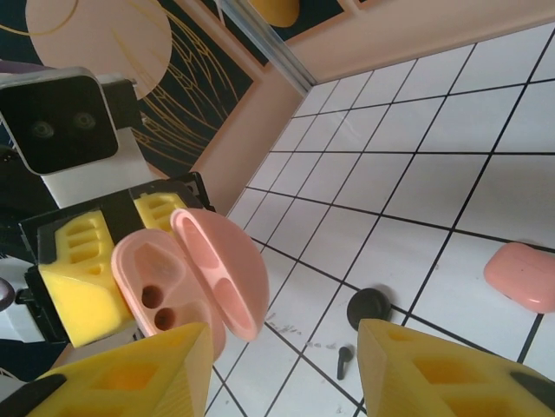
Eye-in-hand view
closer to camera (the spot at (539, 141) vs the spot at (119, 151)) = spot at (119, 151)
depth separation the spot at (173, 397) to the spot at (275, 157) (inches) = 28
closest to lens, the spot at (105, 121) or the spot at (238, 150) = spot at (105, 121)
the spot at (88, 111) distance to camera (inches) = 6
